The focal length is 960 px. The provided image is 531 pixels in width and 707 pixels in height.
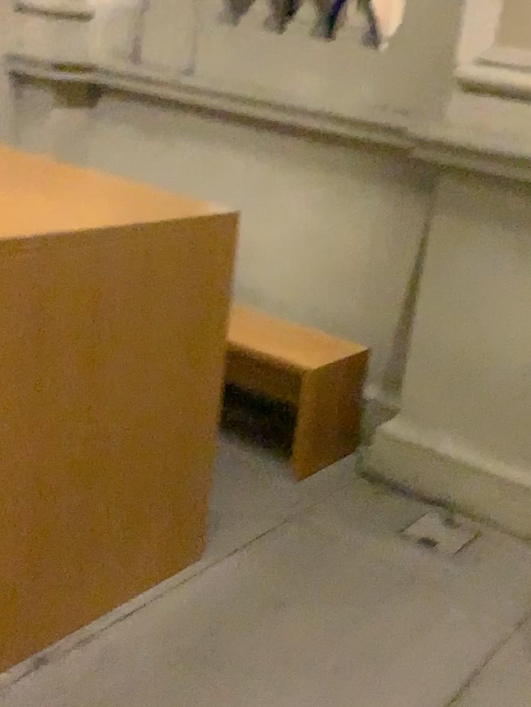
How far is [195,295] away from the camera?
2.57m

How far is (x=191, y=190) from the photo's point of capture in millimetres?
4287

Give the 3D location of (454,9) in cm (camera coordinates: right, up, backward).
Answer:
(70, 128, -351)

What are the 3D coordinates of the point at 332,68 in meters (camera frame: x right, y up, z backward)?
(0.27, 1.18, -3.96)

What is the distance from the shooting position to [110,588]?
105 inches

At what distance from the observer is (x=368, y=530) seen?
329 cm

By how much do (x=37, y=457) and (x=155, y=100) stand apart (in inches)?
93.3

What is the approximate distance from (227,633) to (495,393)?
128cm

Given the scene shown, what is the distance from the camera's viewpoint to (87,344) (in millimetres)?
2326

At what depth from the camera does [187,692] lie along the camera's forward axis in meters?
2.41

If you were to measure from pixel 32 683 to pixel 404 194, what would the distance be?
2.16m

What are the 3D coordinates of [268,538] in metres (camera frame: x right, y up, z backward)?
(0.01, -0.60, -3.15)

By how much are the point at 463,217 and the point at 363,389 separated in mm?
861

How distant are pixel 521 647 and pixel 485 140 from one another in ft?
5.19

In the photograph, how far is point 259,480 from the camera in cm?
356

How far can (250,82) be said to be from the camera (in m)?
4.15

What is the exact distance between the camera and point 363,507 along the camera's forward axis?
11.3 ft
